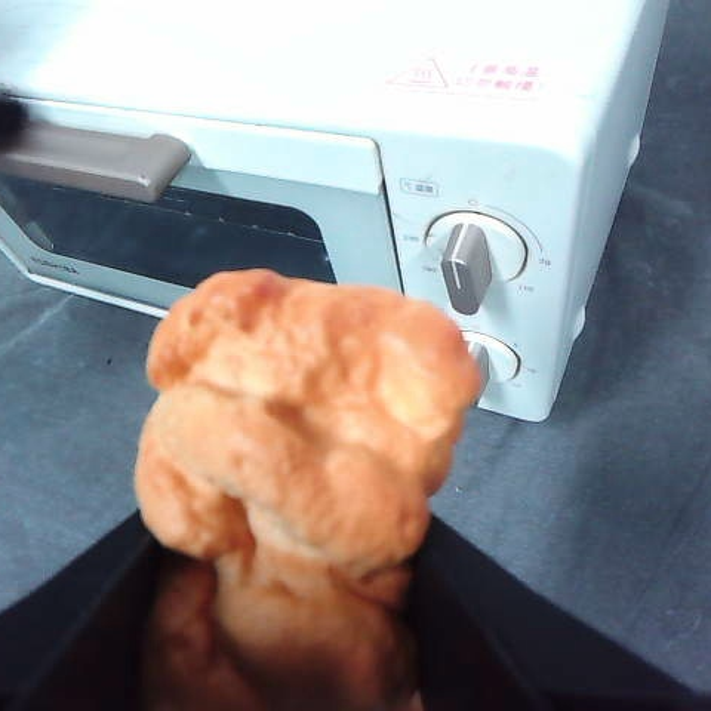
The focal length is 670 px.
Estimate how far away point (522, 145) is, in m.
0.201
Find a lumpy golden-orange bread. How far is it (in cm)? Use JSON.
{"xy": [304, 421], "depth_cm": 9.3}
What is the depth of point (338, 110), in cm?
22.9
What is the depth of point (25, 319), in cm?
51.2
